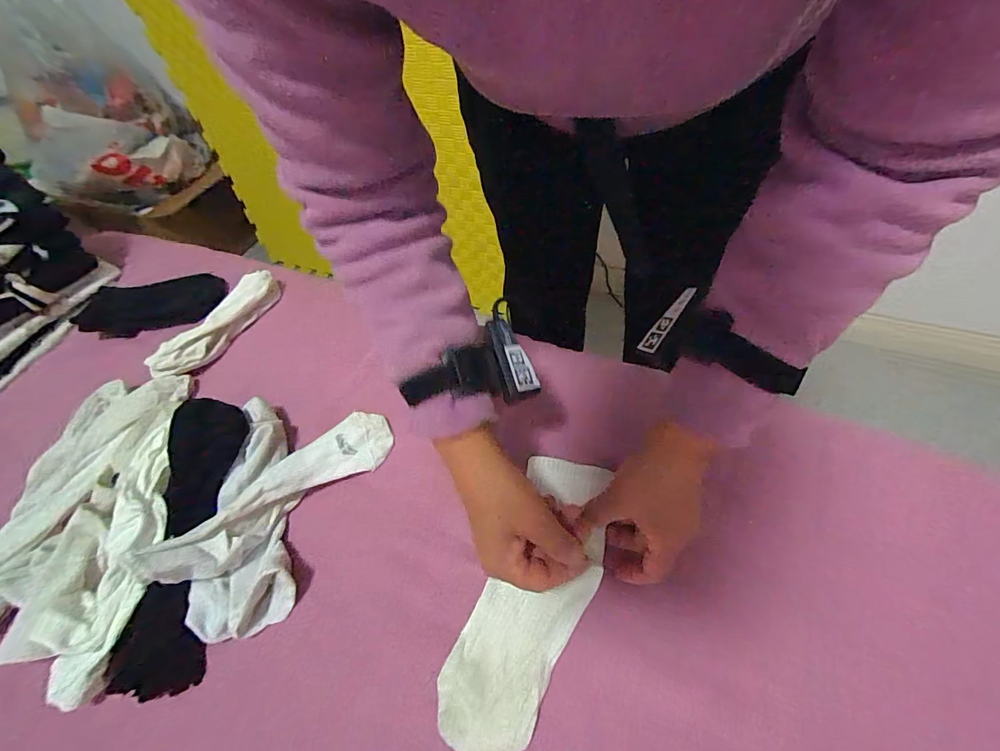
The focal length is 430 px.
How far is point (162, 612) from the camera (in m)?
0.405
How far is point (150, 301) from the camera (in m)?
0.683
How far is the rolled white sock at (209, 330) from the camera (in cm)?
57.9
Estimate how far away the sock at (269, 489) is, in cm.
41.4
